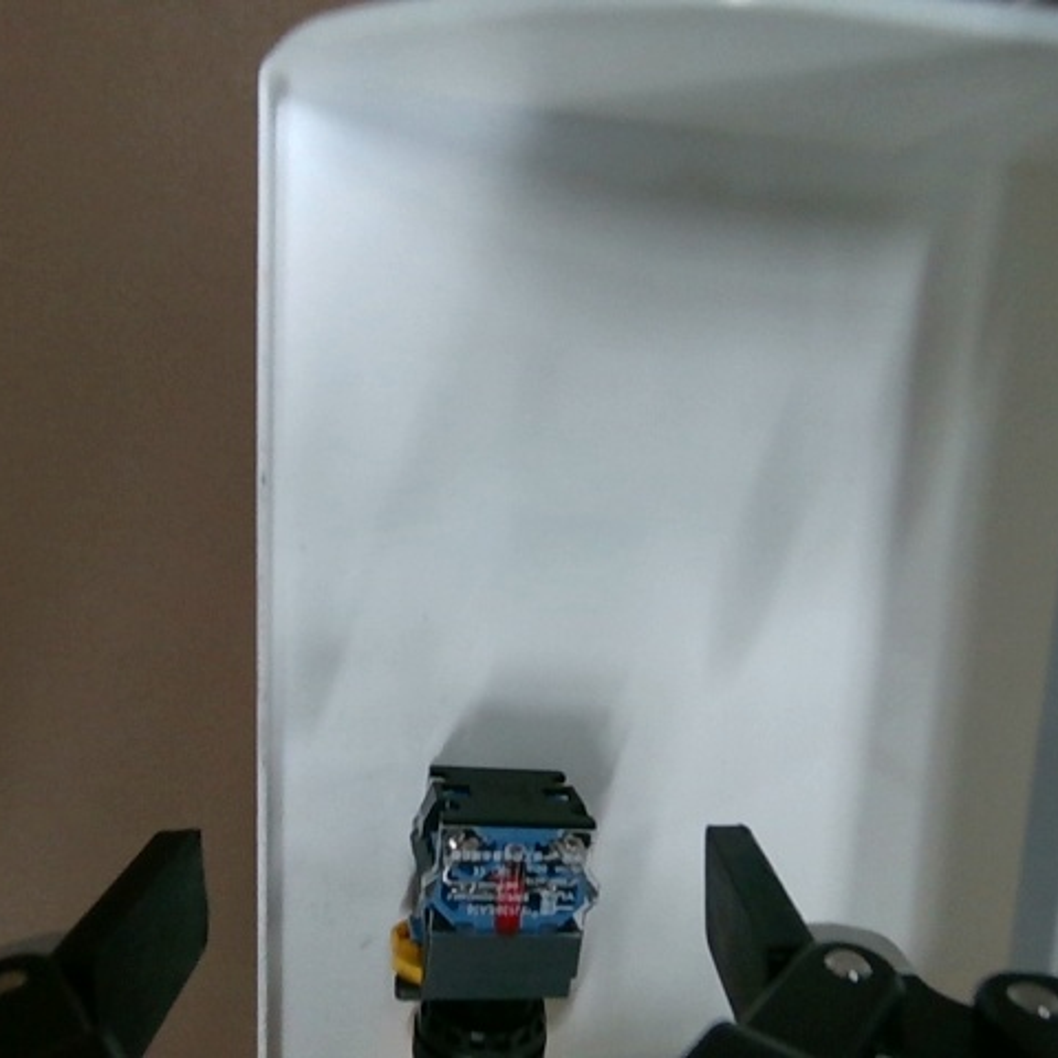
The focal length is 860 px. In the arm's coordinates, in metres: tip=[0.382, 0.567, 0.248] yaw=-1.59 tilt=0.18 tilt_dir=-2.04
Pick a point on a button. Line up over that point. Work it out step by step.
Button: pixel (499, 880)
Spot straight below the gripper: (451, 828)
Offset right in the image ≈ 0.009 m
Offset up in the image ≈ -0.010 m
Image right, in the arm's axes = (cos(yaw), sin(yaw)) = (cos(-1.59), sin(-1.59)) = (-0.019, -1.000)
Image up, in the arm's axes = (-sin(yaw), cos(yaw)) = (1.000, -0.019)
Move = offset right · image right + offset up · image up = 0.009 · (-0.019, -1.000) + (-0.010) · (1.000, -0.019) = (-0.010, -0.009) m
Goal = tip + move = (0.382, 0.567) + (-0.010, -0.009) = (0.372, 0.558) m
Distance to move = √((-0.010)² + (-0.009)²) = 0.013 m
Lined up before moving (within 0.02 m)? 0.013 < 0.02, so yes
